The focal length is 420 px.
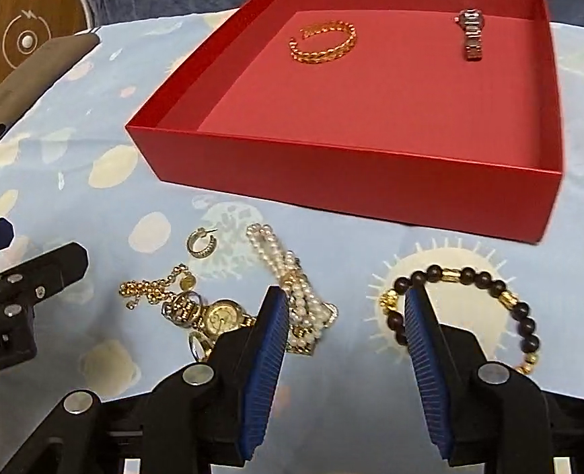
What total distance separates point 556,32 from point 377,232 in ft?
0.816

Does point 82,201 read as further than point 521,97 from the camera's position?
Yes

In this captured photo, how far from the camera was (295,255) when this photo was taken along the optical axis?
0.213 m

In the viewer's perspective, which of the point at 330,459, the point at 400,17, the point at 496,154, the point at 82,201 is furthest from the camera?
the point at 400,17

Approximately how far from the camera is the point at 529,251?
17.7cm

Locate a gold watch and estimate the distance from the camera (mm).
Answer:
(221, 317), 199 mm

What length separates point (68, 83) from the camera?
1.418ft

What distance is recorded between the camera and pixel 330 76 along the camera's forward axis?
296 mm

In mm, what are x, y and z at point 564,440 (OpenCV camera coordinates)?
(52, 43, 62)

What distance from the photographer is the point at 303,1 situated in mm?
364

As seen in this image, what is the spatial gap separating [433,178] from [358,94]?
0.132 m

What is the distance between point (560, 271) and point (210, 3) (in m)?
0.981

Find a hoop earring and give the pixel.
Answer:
[204, 243]

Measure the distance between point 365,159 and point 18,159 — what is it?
0.371 m

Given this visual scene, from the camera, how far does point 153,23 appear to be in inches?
18.37

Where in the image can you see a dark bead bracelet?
(463, 300)

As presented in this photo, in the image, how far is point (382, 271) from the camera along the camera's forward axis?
195 mm

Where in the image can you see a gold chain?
[153, 286]

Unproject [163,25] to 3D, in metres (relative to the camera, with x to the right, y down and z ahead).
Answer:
(-0.165, -0.250, 0.441)

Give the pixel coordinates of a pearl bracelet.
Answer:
[288, 269]

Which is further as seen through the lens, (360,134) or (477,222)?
(360,134)

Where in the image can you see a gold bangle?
(323, 42)

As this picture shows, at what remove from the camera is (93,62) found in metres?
0.445
